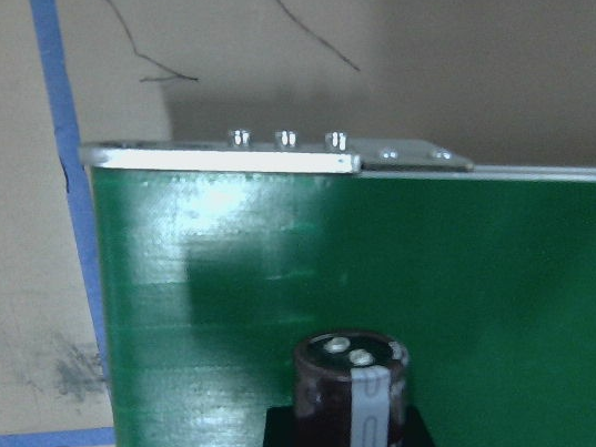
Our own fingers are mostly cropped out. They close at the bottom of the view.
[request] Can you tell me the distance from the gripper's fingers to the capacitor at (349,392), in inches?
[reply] 1.7 inches
